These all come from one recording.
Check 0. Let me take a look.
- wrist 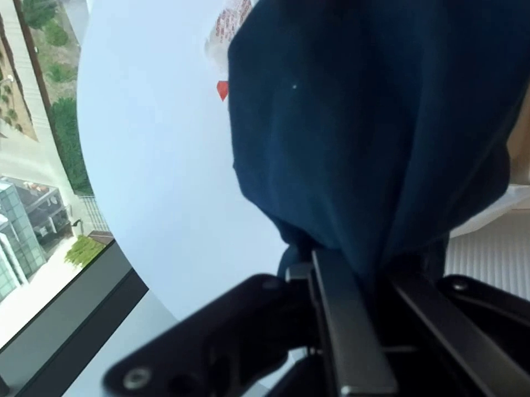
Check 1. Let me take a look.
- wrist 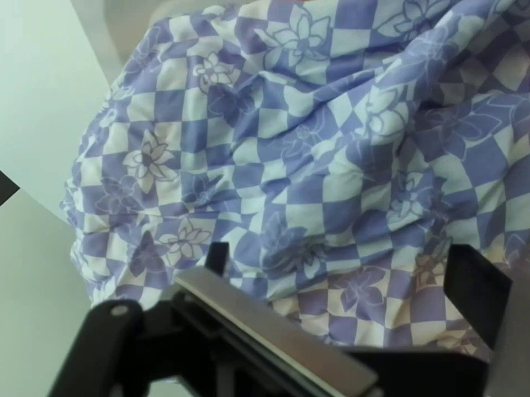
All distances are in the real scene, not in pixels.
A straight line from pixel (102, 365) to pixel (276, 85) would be 136mm long.
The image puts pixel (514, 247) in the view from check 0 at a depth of 415mm.
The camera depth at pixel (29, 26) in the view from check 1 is 459mm.
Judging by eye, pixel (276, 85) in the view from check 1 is 182mm from the camera.
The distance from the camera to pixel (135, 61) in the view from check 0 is 553mm.
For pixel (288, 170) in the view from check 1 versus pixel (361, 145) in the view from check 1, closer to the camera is pixel (361, 145) in the view from check 1.
